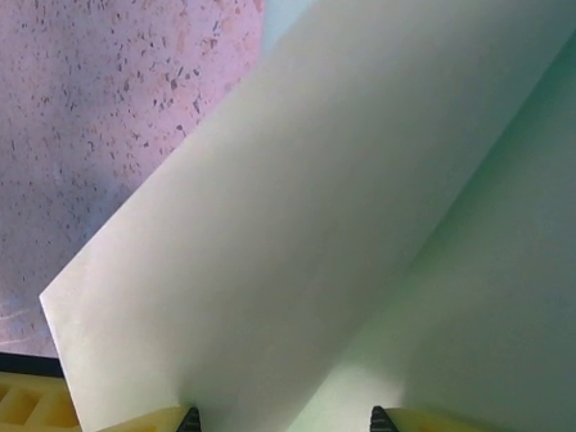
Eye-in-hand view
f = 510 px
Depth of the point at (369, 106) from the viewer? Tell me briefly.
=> The camera is separated from the point at (369, 106) by 76 millimetres.
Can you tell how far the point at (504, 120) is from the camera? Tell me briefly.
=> Seen from the camera, the point at (504, 120) lies at a depth of 72 millimetres.
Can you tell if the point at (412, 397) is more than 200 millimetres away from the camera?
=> No.
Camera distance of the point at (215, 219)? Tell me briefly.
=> Looking through the camera, the point at (215, 219) is about 87 millimetres away.
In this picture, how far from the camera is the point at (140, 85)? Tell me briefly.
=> Relative to the camera, the point at (140, 85) sits at a depth of 152 millimetres.
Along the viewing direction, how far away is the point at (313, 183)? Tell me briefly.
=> The point at (313, 183) appears at a camera distance of 81 millimetres.
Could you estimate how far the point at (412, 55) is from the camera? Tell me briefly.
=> The camera is separated from the point at (412, 55) by 72 millimetres.
